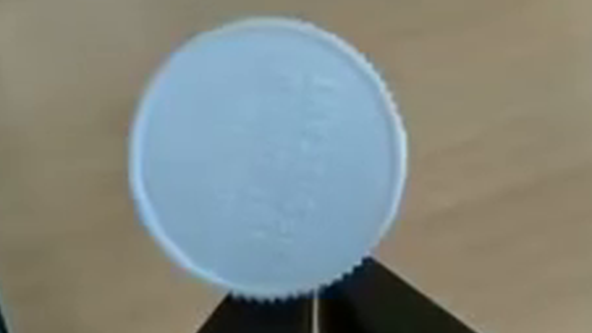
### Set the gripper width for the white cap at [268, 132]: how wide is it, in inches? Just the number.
1.1

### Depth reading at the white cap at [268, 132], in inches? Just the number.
3.3

